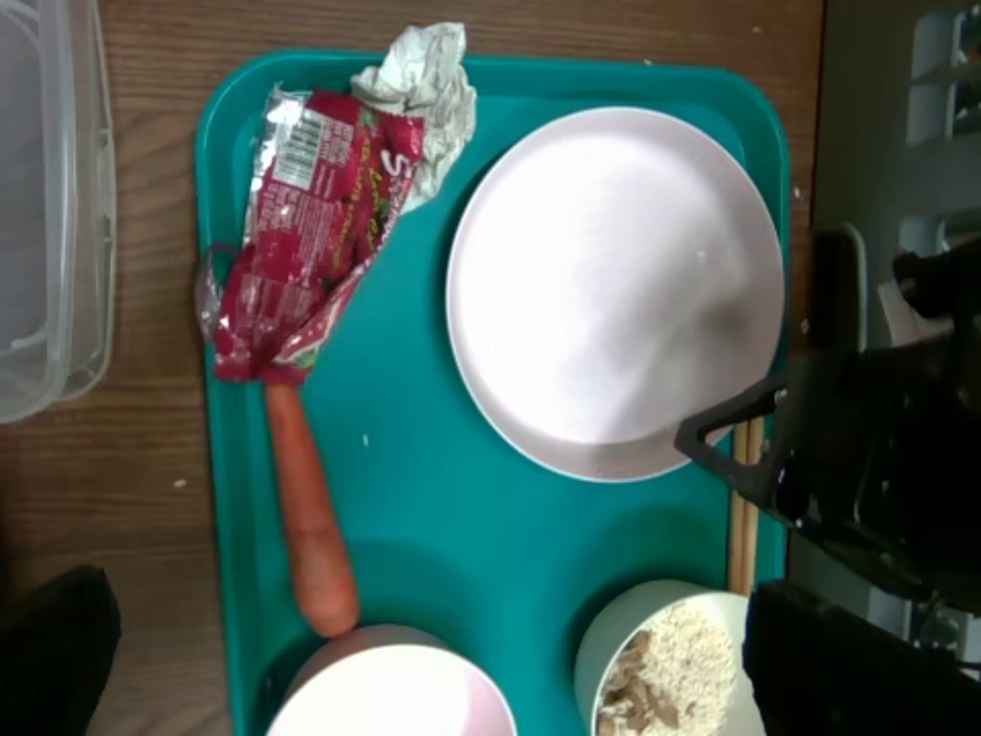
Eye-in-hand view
nearer the camera? the bowl at pixel x=646, y=602 or the red wrapper
Answer: the red wrapper
The length of the red wrapper is what? A rough figure will do. Say it as you would aloud.
Answer: one hundred twenty-eight millimetres
What distance separates the teal tray from the camera? A rough figure will do. Say it as you would aloud.
Answer: three hundred fifty-one millimetres
Ignore everything else; how wide is the red wrapper? A rough figure will do. Say it as you would aloud.
Answer: fifty-nine millimetres
